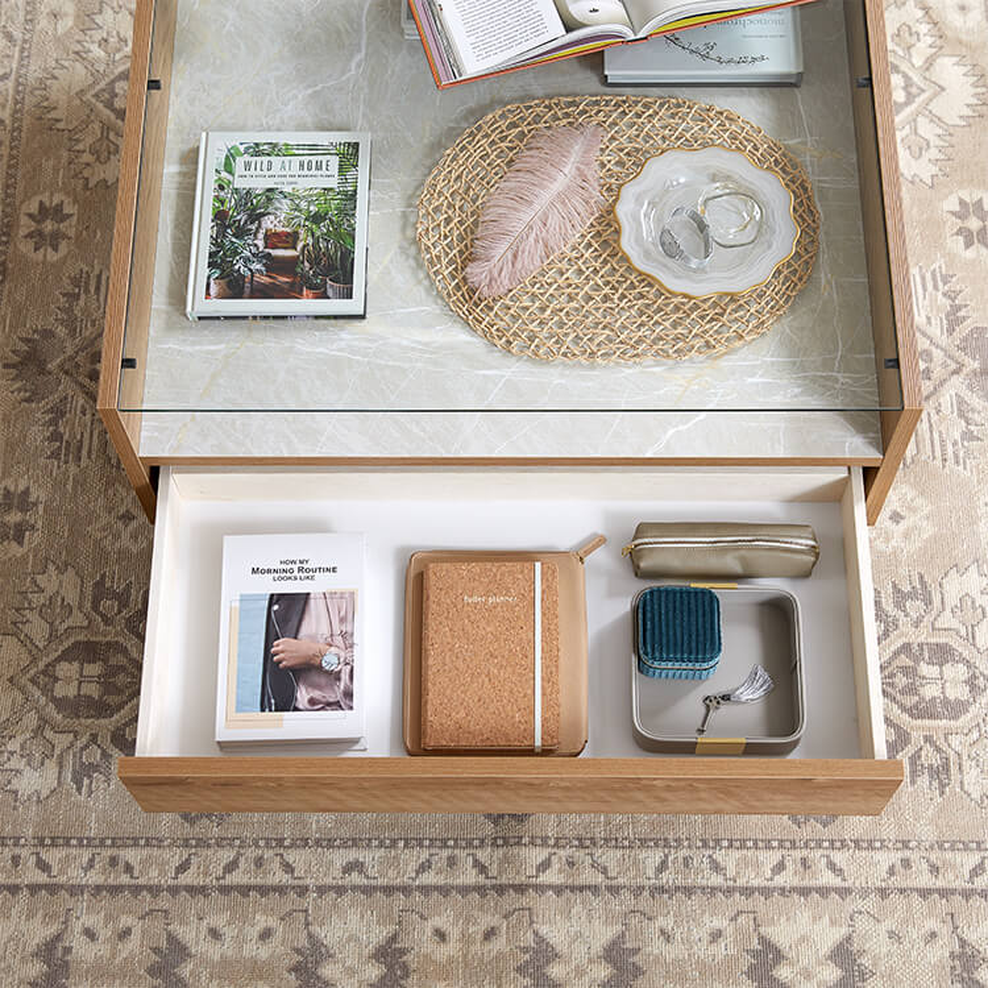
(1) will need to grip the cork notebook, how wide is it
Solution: 0.15 m.
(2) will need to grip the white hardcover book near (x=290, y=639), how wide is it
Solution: 0.15 m.
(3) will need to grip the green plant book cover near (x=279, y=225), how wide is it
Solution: 0.22 m.
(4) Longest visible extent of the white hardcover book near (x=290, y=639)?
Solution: 0.23 m.
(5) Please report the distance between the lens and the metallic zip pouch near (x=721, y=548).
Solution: 2.00 m.
